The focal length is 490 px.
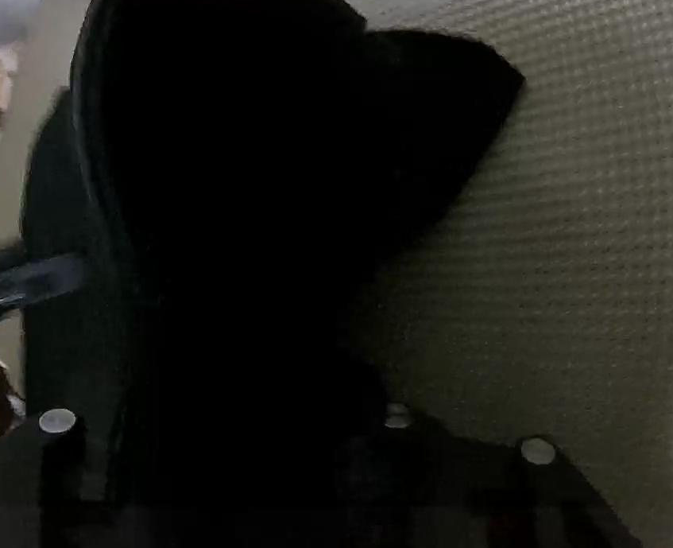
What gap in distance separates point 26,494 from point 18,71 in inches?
33.57

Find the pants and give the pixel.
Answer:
[263, 137]

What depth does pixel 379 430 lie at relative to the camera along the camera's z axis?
0.096m

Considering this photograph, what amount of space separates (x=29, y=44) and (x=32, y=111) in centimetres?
29.5

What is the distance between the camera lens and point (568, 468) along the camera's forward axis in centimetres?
8.3

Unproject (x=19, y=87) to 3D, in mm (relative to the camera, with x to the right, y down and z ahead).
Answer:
(-483, -282, 603)

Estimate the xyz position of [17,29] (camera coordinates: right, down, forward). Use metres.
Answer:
(-0.755, -0.586, 0.894)

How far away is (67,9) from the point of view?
45.2 cm

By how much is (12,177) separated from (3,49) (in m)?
0.443

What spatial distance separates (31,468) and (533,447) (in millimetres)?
92

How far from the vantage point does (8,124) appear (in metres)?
0.612

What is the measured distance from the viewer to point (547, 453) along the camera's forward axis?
85 mm

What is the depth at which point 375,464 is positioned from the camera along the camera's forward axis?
0.294ft

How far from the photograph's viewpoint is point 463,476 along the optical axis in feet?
0.282

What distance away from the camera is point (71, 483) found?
0.072m
